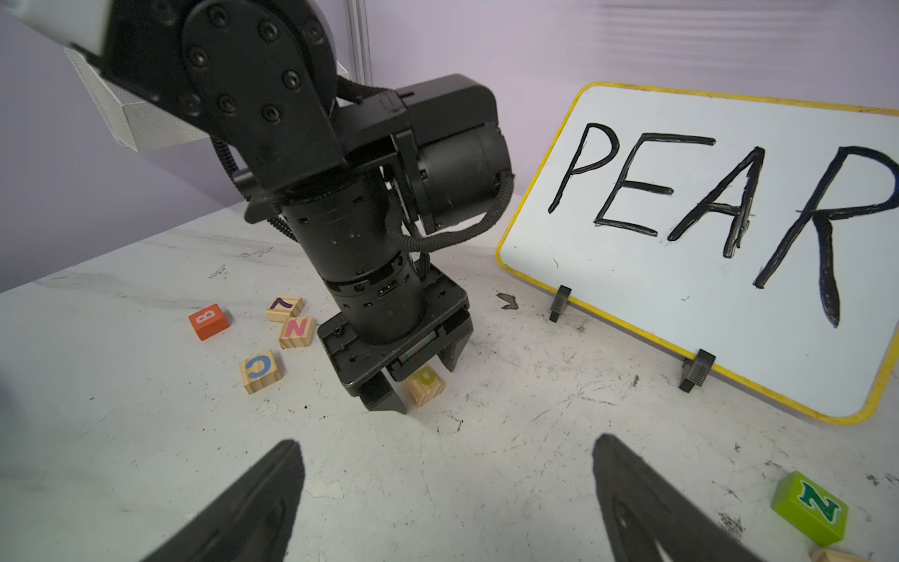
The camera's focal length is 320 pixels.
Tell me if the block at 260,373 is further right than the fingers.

no

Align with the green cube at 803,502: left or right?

right

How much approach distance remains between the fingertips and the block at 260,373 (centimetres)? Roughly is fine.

16 centimetres

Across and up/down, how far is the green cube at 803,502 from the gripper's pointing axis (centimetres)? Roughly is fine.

right by 25 centimetres / down by 15 centimetres

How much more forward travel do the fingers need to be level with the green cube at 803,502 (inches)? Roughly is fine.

3 inches

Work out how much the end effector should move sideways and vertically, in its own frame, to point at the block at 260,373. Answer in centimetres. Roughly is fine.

left by 18 centimetres / down by 12 centimetres

